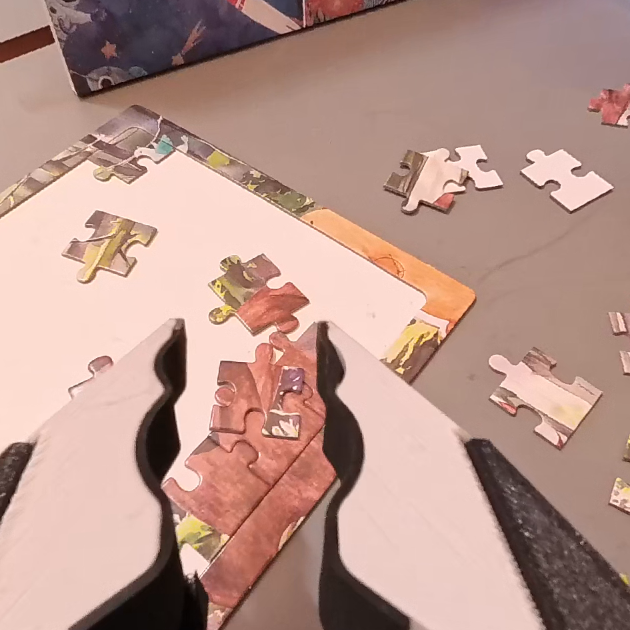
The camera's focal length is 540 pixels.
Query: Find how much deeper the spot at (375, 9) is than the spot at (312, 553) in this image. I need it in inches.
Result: 8.4 inches.
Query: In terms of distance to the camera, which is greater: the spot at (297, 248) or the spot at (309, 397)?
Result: The spot at (297, 248).
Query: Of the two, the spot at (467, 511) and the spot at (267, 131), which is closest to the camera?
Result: The spot at (467, 511).
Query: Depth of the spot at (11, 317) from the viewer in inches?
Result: 8.7 inches.
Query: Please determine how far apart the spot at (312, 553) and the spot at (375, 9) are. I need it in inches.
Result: 14.0 inches.
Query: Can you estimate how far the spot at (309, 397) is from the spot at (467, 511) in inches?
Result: 5.3 inches.
